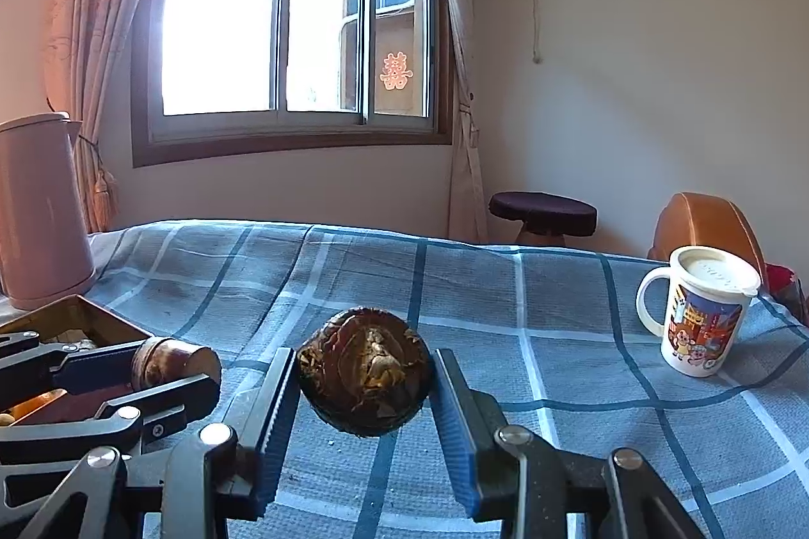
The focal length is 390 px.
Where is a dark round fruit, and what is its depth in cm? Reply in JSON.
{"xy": [365, 369], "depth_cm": 10.4}
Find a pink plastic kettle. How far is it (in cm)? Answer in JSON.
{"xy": [41, 247], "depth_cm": 35.5}
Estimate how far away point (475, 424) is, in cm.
8.1
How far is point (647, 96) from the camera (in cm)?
166.6
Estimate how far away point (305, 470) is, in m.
0.198
